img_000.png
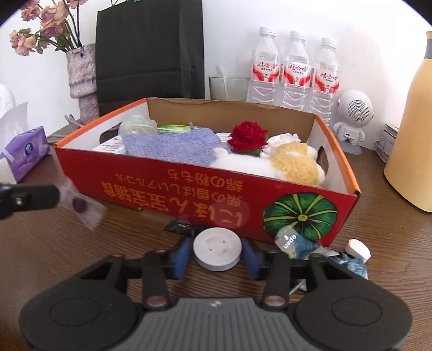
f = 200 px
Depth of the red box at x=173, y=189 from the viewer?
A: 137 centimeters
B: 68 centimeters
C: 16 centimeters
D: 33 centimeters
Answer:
C
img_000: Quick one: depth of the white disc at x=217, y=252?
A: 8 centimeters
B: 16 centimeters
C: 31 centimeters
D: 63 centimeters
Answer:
B
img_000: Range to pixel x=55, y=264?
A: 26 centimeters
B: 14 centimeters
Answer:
B
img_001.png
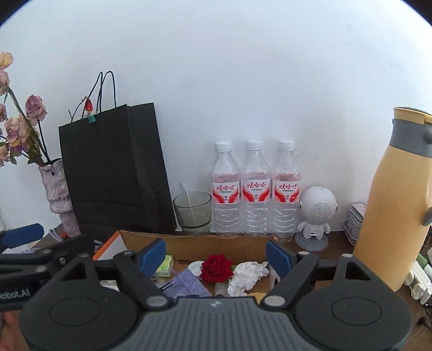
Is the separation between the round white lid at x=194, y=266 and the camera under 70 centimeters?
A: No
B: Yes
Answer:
B
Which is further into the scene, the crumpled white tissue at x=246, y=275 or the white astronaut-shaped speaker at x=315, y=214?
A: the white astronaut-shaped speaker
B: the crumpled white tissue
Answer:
A
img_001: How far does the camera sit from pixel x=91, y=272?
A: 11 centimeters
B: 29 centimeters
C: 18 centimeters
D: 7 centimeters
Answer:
D
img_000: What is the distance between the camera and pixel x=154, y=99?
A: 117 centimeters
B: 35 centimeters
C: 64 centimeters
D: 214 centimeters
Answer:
B
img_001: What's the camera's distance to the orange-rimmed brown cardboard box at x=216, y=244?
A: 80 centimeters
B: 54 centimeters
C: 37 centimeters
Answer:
C
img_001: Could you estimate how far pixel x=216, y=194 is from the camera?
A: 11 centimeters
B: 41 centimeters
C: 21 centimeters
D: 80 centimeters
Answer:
B
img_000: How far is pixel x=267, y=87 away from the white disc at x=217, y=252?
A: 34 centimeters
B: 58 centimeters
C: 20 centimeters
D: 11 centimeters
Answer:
A
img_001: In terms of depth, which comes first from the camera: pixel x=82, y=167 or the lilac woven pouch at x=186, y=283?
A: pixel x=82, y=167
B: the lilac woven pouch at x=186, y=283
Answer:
B
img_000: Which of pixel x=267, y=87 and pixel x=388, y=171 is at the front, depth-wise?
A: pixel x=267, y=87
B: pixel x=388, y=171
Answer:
B
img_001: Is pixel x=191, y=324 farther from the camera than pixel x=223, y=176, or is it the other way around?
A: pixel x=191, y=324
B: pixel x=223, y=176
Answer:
B
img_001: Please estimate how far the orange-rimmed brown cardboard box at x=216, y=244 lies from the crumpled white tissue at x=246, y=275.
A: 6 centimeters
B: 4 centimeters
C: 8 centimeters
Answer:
C
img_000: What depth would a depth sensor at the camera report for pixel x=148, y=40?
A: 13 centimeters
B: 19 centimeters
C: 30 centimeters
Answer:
C
